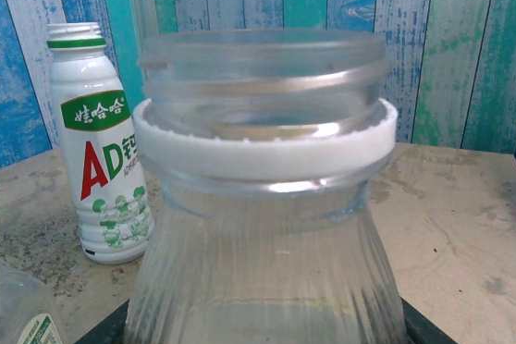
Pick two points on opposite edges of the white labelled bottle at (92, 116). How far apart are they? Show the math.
True size ~ 19.6 cm
Opposite edges: (73, 23), (123, 261)
Size in the image = sqrt((123 - 73)**2 + (261 - 23)**2) = 243 px
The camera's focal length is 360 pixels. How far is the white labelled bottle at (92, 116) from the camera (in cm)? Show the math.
Distance = focal length * true size / size in the image = 360 * 19.6 / 243 = 29.0 cm
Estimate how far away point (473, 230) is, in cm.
35.6
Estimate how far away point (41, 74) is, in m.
0.60
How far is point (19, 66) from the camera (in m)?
0.57
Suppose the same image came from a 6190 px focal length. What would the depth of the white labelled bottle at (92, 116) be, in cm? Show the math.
Distance = focal length * true size / size in the image = 6190 * 19.6 / 243 = 499.3 cm
